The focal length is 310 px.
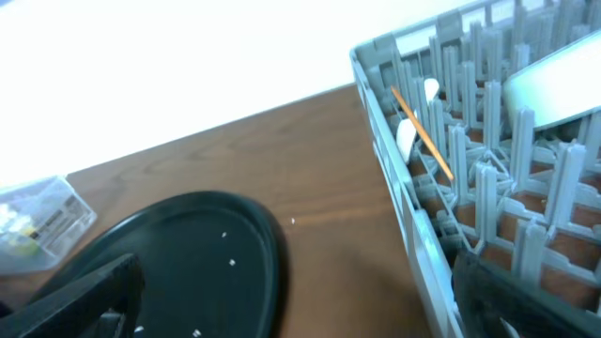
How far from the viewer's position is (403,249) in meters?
0.290

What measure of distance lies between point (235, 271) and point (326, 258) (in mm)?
103

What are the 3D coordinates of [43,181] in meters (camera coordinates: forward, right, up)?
(0.521, -0.439, -0.025)

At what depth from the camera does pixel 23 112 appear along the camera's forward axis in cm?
69.1

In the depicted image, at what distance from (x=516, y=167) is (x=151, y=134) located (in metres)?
0.695

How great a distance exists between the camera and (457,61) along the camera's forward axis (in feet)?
1.456

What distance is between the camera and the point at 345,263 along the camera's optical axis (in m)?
0.300

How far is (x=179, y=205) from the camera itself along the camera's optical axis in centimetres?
46.9

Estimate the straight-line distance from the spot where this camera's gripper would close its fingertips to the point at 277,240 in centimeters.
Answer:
26.2

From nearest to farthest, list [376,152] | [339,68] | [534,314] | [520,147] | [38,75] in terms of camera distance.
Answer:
[534,314], [520,147], [376,152], [339,68], [38,75]

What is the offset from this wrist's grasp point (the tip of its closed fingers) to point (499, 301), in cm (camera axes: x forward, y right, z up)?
(-2.5, 4.7, 0.4)

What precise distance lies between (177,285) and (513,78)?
1.336ft

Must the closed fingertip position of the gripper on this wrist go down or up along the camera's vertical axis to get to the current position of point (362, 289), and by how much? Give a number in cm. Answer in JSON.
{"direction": "down", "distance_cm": 7.5}

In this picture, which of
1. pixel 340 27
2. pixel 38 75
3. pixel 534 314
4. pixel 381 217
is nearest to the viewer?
pixel 534 314

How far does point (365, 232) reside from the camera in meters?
0.321

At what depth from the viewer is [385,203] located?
13.48 inches

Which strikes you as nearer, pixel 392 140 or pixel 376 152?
pixel 392 140

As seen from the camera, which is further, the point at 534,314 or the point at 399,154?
the point at 399,154

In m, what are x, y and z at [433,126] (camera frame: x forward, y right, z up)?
(0.310, 0.139, 0.042)

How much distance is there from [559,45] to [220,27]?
524 mm

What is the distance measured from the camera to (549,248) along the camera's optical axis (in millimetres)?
234

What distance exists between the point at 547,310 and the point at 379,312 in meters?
0.215

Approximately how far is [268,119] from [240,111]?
78mm

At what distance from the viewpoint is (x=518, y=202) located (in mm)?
258

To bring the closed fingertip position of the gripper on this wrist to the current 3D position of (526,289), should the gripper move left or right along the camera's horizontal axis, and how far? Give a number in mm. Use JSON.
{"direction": "right", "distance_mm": 51}

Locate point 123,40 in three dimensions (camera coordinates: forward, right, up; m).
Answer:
(0.580, -0.335, 0.243)

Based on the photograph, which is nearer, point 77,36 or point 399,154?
point 399,154
